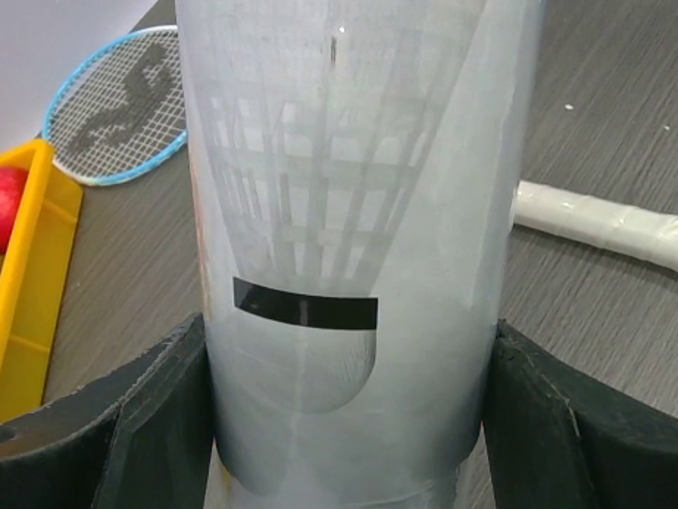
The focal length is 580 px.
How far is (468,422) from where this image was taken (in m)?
0.116

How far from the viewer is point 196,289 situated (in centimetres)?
43.9

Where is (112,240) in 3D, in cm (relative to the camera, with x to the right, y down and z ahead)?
(-19.5, -1.2, 50.5)

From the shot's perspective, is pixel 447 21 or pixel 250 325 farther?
pixel 250 325

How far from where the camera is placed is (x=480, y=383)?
0.116 meters

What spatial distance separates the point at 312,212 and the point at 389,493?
5.8cm

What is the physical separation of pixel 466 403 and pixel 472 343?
0.014 meters

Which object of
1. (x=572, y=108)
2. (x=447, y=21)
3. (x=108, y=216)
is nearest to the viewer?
(x=447, y=21)

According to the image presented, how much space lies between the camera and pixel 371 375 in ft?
0.326

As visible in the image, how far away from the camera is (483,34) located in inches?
3.25

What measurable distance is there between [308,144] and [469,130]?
0.025m

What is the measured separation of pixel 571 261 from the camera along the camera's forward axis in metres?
0.326

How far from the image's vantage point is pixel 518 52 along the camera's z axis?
8.9 cm

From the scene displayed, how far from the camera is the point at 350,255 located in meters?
0.091

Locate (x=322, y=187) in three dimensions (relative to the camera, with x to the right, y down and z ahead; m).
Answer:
(-0.002, -0.010, 0.087)

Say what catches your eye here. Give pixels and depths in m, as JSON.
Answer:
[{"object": "tube wall", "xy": [347, 194], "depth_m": 0.087}, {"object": "feather shuttlecock", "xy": [333, 78], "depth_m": 0.081}]

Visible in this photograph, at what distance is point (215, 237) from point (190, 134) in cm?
1.8

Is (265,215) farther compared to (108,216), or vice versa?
(108,216)
